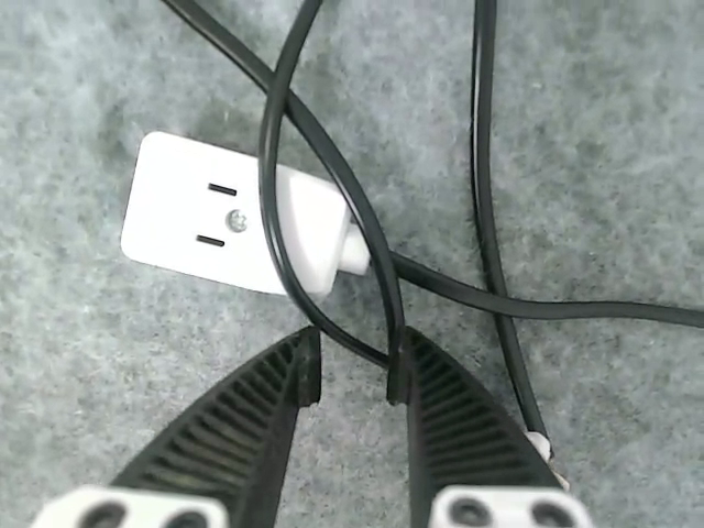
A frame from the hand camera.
1. When you look at this photo, can you tell me which of the two, the spot at pixel <487, 150> or the spot at pixel <492, 422>, is positioned farther away from the camera that took it? Reply in plain English.
The spot at pixel <487, 150> is the more distant one.
2. Give me the direct distance from the spot at pixel <492, 422> to the spot at pixel <584, 42>. Reply in plain English.
They're about 10.2 centimeters apart.
3. What's nearer the camera in this picture, the spot at pixel <497, 455> or the spot at pixel <656, 54>? Reply in plain English.
That would be the spot at pixel <497, 455>.
4. Based on this photo, what's the distance between the spot at pixel <487, 150> and the spot at pixel <497, 455>? Reply in plain English.
The distance is about 8.0 centimeters.
5. Along the viewing direction, how far away is the spot at pixel <584, 42>? Reply in plain English.
Roughly 13.2 centimeters from the viewpoint.
6. What's the depth of the spot at pixel <398, 244> in this frame? Reply in plain English.
Estimated at 13.7 centimeters.
7. Checking: how far is the spot at pixel <453, 131> from my camera right now? Reply in plain English.
Roughly 13.3 centimeters from the viewpoint.
8. how far is it the spot at pixel <656, 54> to the spot at pixel <398, 244>
Reply in plain English.
Roughly 8.6 centimeters.
